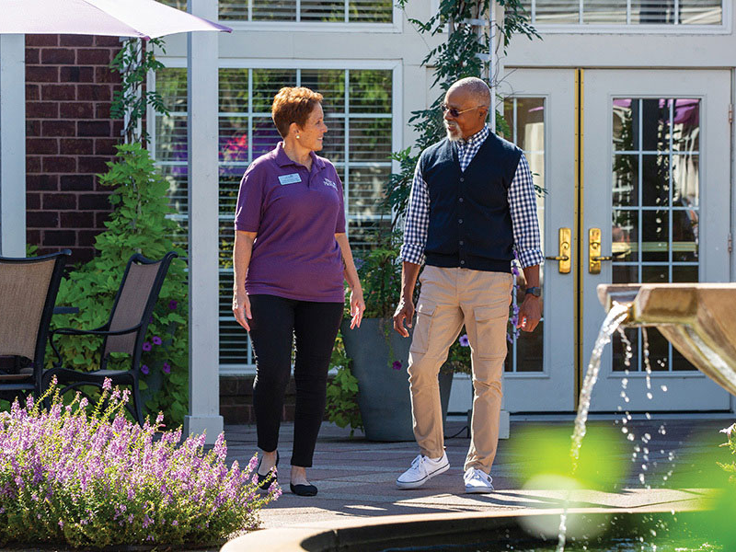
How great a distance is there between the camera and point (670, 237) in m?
15.6

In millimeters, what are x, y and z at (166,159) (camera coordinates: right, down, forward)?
(-1250, -720, 15251)

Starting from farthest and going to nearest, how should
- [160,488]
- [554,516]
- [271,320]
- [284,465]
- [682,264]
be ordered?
1. [682,264]
2. [284,465]
3. [271,320]
4. [160,488]
5. [554,516]

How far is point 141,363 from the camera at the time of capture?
45.7 ft

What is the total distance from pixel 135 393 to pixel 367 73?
4.57 meters

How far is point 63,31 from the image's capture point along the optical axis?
396 inches

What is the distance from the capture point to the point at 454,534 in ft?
16.8

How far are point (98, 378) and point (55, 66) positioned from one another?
4.22 metres

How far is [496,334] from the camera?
373 inches

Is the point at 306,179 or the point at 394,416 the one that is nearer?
the point at 306,179

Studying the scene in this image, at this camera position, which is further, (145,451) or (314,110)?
(314,110)

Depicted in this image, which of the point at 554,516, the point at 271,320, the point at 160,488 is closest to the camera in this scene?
the point at 554,516

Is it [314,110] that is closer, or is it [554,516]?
[554,516]

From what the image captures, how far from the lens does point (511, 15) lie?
13.8 metres

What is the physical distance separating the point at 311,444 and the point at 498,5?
6004 millimetres

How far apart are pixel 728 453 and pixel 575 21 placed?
4.47 m

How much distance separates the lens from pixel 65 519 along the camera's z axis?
22.7 ft

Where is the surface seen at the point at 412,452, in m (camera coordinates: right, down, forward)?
(0.23, 0.89, 12.44)

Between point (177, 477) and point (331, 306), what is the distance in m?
2.28

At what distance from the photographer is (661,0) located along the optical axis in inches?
620

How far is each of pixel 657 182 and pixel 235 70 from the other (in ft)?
9.09

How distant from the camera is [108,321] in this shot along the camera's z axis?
1258cm

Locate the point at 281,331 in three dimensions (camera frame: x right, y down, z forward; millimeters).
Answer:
(-321, 205, 9088)
